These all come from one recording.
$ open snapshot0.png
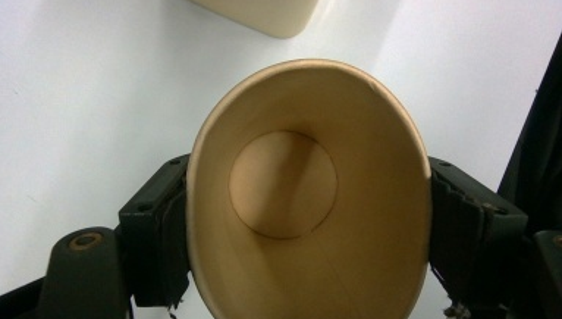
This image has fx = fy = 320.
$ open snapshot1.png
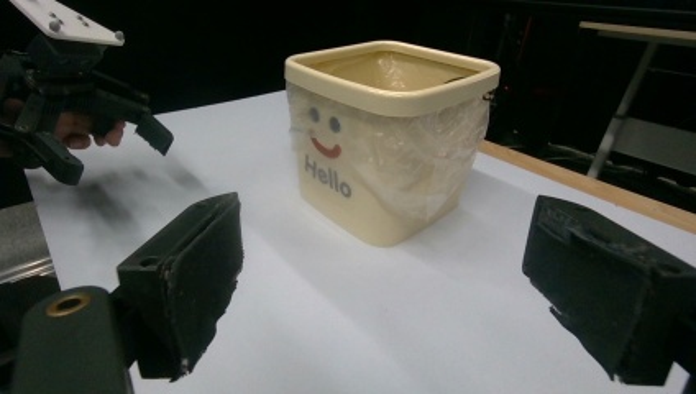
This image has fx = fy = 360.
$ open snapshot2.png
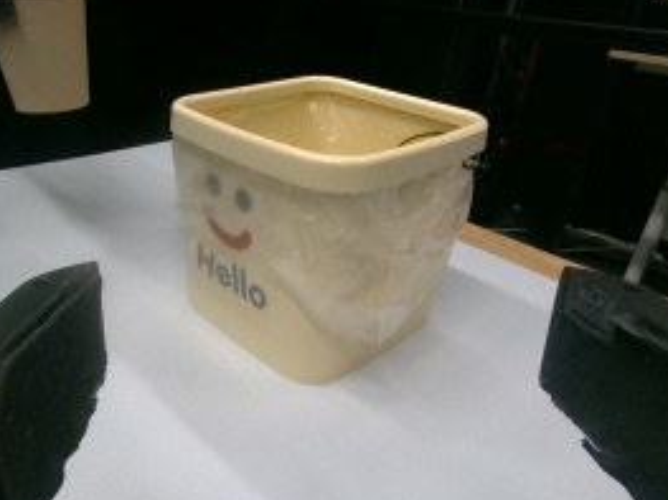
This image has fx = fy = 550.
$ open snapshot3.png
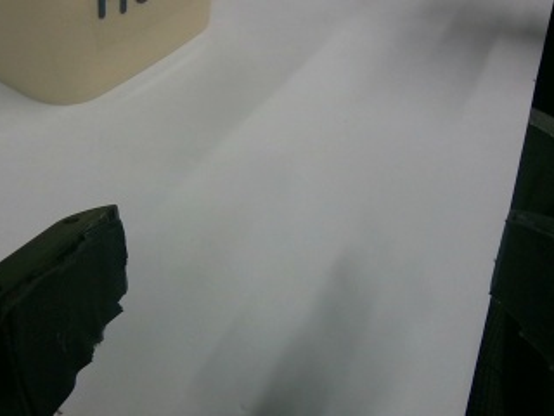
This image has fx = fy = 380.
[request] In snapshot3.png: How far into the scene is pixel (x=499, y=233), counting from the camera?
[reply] 20.3 cm from the camera.
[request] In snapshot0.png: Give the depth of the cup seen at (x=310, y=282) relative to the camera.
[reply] Roughly 10.2 cm.
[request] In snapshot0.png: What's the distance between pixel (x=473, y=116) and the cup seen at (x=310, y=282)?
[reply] 27.2 cm or so.
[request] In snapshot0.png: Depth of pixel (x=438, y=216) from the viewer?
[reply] It's about 7.6 cm away.
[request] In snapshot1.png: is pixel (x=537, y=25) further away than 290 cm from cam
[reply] nope
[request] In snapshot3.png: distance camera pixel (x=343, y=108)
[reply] About 23.9 cm.
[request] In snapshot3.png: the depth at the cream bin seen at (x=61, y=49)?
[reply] Close to 17.2 cm.
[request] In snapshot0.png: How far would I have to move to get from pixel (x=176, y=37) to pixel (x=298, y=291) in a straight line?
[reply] Roughly 25.8 cm in a straight line.
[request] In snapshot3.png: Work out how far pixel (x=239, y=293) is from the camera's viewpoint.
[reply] 15.6 cm, roughly.
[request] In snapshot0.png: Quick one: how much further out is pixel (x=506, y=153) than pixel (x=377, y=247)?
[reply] Pixel (x=506, y=153) is farther by 20.7 cm.
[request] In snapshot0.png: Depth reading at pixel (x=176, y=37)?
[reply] It's about 28.4 cm away.
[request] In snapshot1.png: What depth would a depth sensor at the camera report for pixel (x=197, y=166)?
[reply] Somewhere near 45.7 cm.
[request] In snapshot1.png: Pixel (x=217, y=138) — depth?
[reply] Close to 53.0 cm.
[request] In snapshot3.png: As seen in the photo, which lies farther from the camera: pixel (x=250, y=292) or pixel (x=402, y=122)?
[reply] Pixel (x=402, y=122) is farther.
